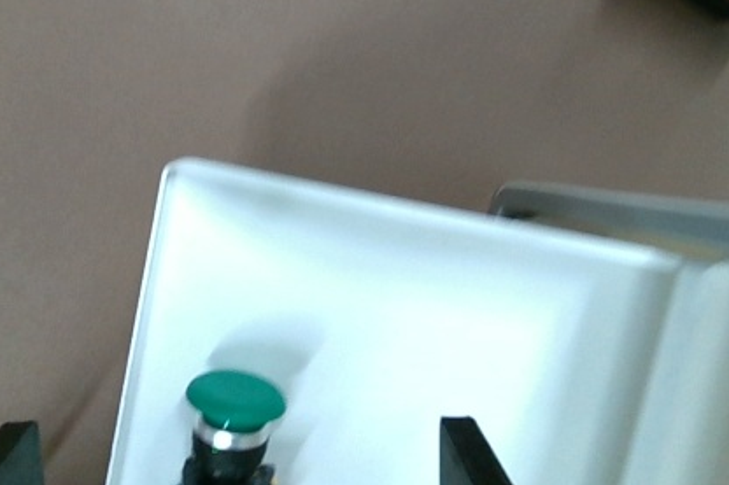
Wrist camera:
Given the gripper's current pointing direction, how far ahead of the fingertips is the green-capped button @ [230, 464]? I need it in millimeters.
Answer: 79 millimeters
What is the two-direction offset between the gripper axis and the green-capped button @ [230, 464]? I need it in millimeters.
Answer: left: 8 millimeters; down: 53 millimeters
